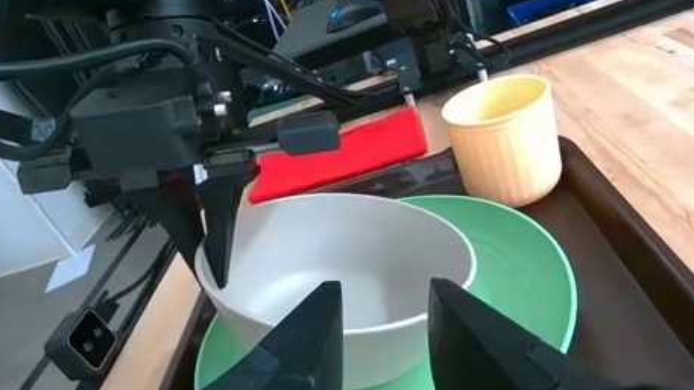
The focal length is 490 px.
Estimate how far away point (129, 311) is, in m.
0.511
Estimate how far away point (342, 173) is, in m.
0.592
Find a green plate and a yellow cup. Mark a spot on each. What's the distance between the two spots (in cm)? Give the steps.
Green plate: pixel (524, 283), depth ≈ 32.0 cm
Yellow cup: pixel (504, 140), depth ≈ 37.8 cm
Gap across the image ≈ 10.2 cm
Depth gap = 37.8 - 32.0 = 5.8 cm
Distance = √(gap across the image² + depth gap²) = √(10.2² + 5.8²) = 11.7 cm
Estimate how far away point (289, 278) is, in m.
0.380
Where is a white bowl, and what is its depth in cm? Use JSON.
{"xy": [342, 266], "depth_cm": 38.3}
